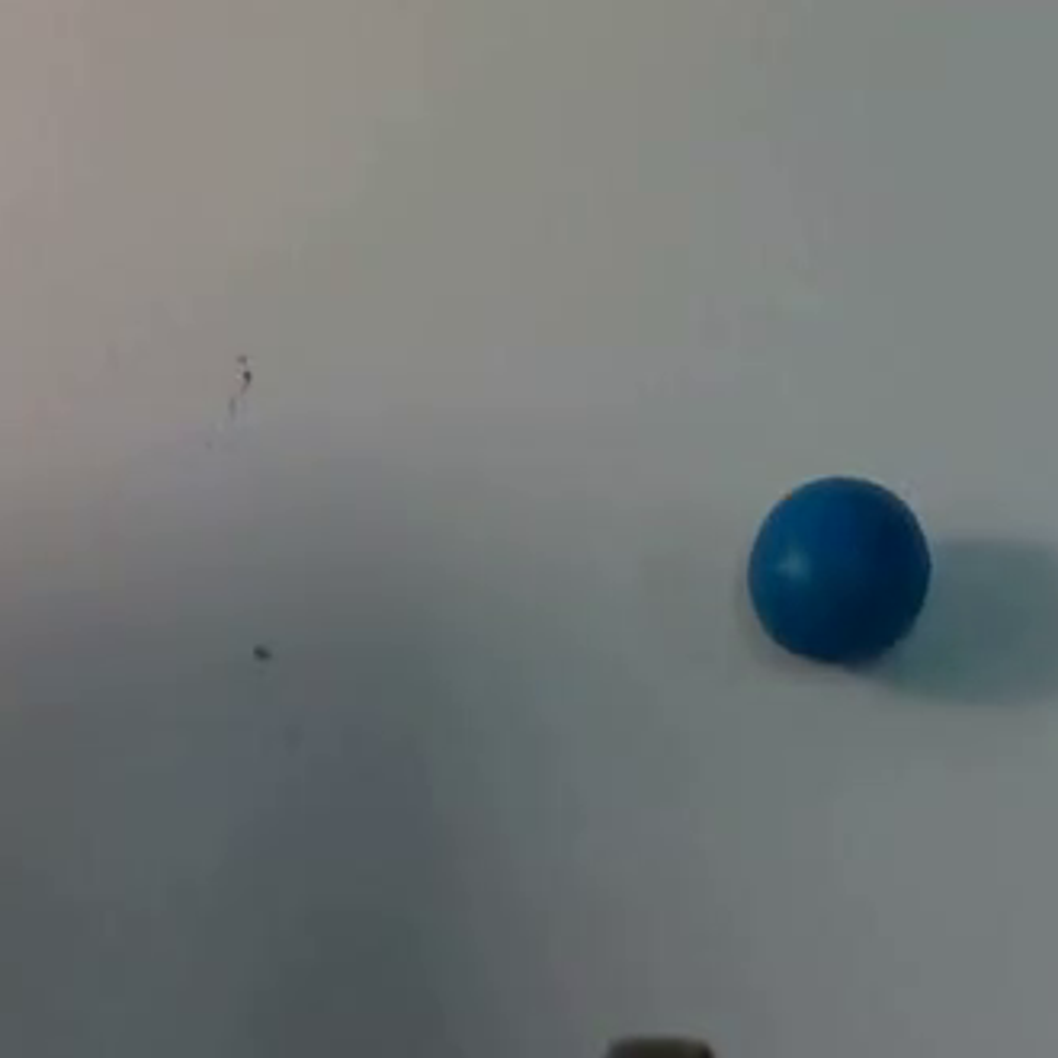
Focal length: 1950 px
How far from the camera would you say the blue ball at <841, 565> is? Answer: 0.443 m, roughly.
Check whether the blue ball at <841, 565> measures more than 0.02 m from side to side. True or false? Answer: True
